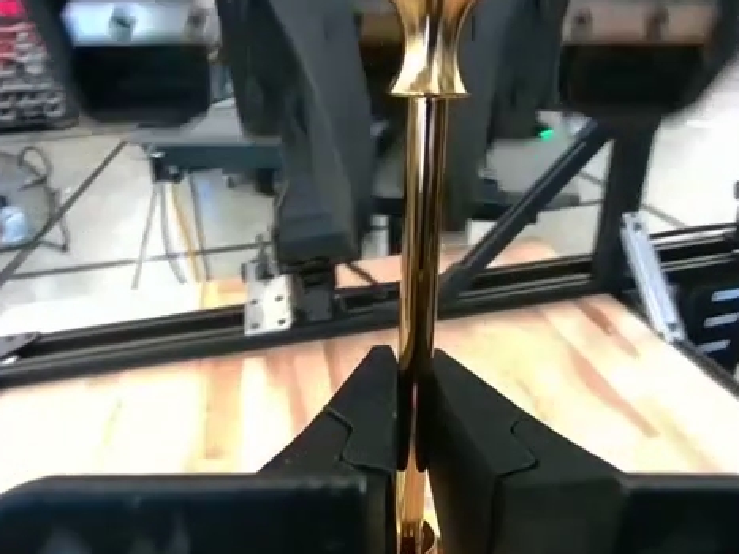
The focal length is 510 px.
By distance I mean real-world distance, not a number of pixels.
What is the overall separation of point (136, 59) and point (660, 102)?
0.489 ft

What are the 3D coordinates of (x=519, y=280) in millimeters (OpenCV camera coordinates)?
(188, 5, 644)

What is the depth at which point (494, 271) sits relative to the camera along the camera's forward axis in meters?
0.65

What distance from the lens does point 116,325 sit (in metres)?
0.60

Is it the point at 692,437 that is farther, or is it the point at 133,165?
the point at 133,165

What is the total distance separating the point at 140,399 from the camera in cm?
51.0

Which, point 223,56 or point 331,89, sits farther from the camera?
point 223,56

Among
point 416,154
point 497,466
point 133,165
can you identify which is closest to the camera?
point 497,466

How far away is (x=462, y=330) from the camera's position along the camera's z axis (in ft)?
1.91

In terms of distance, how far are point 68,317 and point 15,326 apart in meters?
0.06

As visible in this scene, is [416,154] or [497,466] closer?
[497,466]

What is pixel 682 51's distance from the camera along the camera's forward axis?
14.0 cm

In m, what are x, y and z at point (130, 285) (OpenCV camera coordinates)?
(-1.191, 0.044, 2.527)

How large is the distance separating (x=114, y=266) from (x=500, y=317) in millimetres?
2607

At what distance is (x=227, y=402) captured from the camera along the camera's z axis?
50.2 cm

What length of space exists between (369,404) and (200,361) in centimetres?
52.3

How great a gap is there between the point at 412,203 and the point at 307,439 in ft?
0.14

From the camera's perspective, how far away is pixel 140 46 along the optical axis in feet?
0.45

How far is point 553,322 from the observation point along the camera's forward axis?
1.929 feet

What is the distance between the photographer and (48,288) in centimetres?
254.3

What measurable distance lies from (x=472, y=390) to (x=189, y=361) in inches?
20.85

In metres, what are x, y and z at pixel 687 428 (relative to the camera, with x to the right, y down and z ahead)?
(0.273, 0.130, 0.439)

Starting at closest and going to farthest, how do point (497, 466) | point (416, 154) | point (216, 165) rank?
point (497, 466) < point (416, 154) < point (216, 165)
